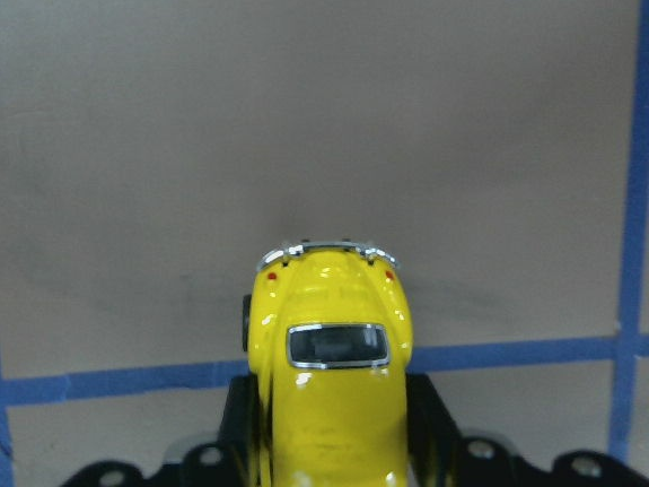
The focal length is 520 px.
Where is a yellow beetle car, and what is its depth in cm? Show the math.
Location: (326, 314)
Edges: (248, 363), (408, 363)
Apparent span = 408 − 248 = 160 px
True span ≈ 4.2 cm
Distance = focal length × true span / apparent span = 520 × 4.2 / 160 = 13.7 cm
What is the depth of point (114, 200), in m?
0.178
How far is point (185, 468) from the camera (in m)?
0.108
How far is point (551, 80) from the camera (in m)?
0.190
